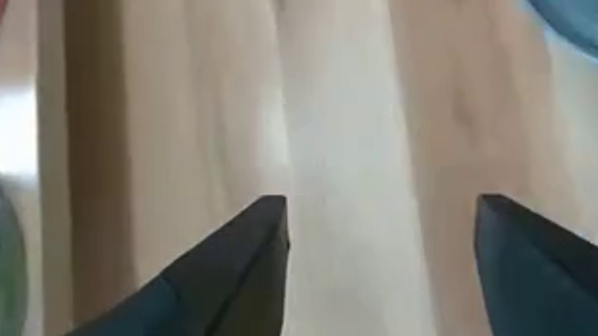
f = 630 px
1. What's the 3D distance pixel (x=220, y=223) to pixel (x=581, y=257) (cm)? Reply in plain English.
16.3 cm
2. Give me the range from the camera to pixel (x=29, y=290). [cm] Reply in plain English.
Looks like 21.6 cm.
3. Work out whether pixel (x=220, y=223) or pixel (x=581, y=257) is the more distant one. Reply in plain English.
I'd go with pixel (x=220, y=223).
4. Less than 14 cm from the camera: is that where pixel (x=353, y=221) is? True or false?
false
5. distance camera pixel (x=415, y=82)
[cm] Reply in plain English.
Close to 18.5 cm.
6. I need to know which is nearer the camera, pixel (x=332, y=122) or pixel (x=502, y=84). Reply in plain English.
It looks like pixel (x=502, y=84) is nearer.
